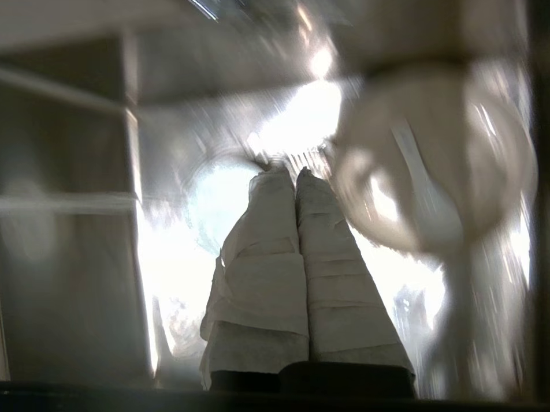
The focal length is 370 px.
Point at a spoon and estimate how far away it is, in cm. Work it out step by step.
Pixel: (434, 212)
Edges: (402, 120), (446, 247)
Apparent span = √((446 - 402)² + (247 - 120)²) = 134 px
Physical span ≈ 14.8 cm
Distance from the camera = focal length × physical span / apparent span = 370 × 14.8 / 134 = 40.9 cm
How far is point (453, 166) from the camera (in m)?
0.397
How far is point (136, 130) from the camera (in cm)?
50.3
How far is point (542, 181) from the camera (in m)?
0.369
